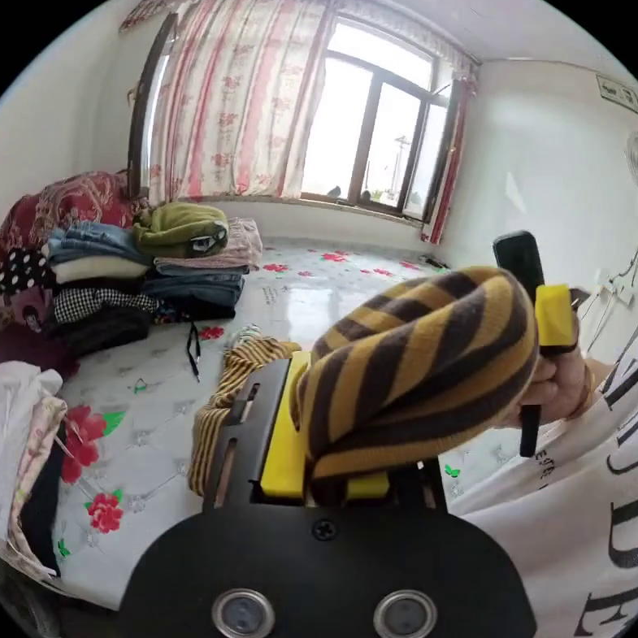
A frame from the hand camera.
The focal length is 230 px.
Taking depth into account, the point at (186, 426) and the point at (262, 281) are 105 cm apart.
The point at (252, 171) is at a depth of 193 cm.
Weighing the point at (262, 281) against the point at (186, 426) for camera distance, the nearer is the point at (186, 426).
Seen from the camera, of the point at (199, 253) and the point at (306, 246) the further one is the point at (306, 246).
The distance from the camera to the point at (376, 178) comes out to 261 cm.
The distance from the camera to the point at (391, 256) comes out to 270 cm.
